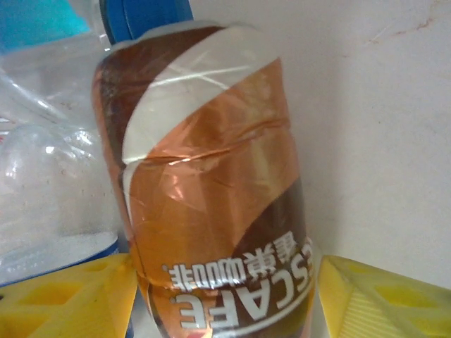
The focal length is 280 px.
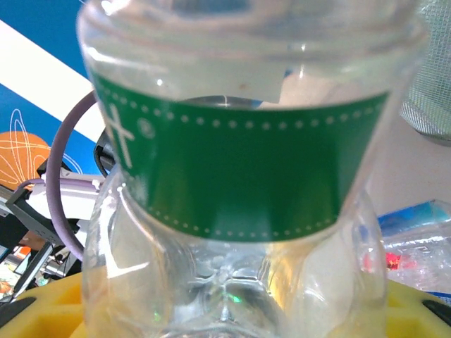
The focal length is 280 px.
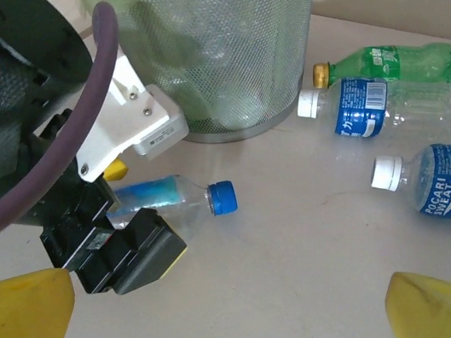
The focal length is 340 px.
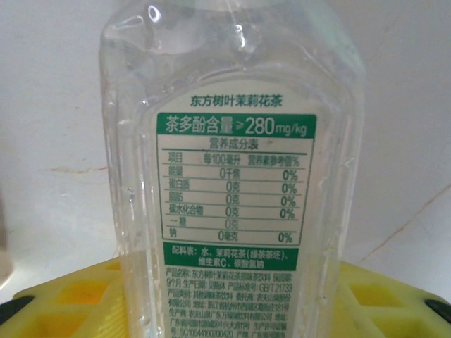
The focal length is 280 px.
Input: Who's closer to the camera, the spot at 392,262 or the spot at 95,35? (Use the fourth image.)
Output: the spot at 95,35
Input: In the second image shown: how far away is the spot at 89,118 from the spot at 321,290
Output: 58.4 cm
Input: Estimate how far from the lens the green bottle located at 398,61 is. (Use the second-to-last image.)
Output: 37.2 cm
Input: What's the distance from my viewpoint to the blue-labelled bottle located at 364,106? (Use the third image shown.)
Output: 33.7 cm
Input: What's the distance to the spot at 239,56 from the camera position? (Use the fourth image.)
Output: 10.2 cm
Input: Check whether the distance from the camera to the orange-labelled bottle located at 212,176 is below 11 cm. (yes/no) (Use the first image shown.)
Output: yes
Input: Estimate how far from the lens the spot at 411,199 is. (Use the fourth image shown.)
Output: 13.7 cm
